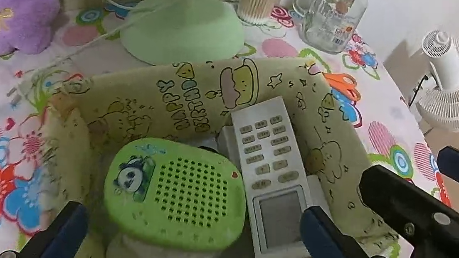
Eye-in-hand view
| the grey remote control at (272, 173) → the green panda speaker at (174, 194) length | 6.9 cm |
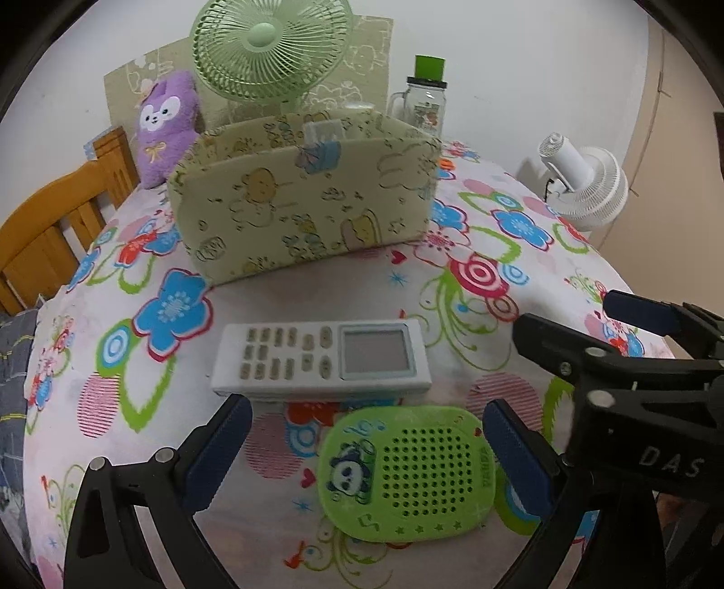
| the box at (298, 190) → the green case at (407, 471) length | 17.8 cm |
